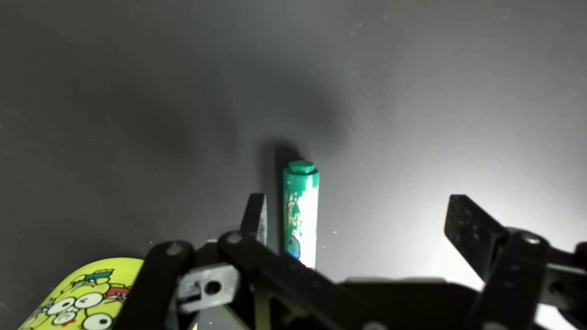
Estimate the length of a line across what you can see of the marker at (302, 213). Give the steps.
Actual size ~ 1.9 cm
Opposite edges: (282, 213), (317, 214)
Apparent size = sqrt((317 - 282)**2 + (214 - 213)**2) = 35 px
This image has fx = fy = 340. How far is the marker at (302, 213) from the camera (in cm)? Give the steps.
Distance from the camera = focal length * actual size / apparent size = 340 * 1.9 / 35 = 18.5 cm
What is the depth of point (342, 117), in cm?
18.9
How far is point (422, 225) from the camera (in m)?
0.216
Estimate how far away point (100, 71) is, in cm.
16.7
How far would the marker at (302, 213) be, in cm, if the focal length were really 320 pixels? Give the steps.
Distance from the camera = focal length * actual size / apparent size = 320 * 1.9 / 35 = 17.4 cm
